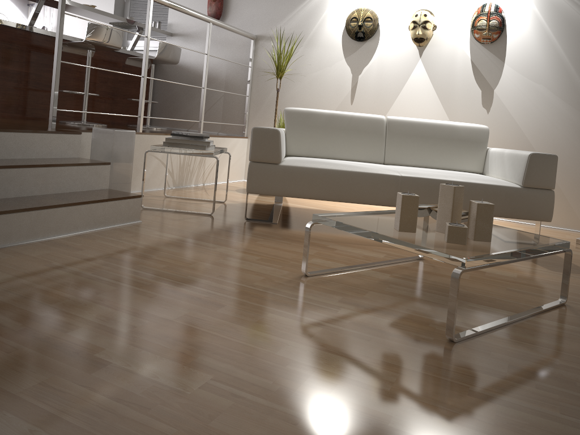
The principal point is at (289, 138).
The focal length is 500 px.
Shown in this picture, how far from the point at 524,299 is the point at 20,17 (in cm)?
682

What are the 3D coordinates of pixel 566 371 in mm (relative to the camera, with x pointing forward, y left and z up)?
(1351, -752, -637)

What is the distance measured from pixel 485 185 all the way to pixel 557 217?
1421 millimetres

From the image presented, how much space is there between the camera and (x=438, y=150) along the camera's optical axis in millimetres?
3454

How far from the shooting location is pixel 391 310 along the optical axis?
171 cm

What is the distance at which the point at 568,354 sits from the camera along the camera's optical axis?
1.47 m

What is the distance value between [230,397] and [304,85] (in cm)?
391

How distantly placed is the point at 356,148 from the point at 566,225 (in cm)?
180

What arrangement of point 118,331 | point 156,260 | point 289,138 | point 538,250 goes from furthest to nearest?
1. point 289,138
2. point 156,260
3. point 538,250
4. point 118,331

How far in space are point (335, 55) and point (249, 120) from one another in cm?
112

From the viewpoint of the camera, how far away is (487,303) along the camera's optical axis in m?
1.87

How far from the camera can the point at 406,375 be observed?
4.09 feet

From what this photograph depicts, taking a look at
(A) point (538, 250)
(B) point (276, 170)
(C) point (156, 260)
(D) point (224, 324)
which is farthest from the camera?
(B) point (276, 170)

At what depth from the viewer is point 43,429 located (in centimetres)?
91

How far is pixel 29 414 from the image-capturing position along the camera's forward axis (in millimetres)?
952

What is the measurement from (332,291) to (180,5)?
9.50ft

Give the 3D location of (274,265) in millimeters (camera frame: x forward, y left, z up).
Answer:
(2112, 66, -544)

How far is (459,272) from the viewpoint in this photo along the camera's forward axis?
1.47 meters

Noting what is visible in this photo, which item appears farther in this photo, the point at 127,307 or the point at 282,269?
the point at 282,269

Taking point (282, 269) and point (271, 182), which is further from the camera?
point (271, 182)

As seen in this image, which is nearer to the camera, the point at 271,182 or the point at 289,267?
the point at 289,267

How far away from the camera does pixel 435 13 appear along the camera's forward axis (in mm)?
4284

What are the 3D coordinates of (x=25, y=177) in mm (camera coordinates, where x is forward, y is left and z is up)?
(2354, 1254, -184)
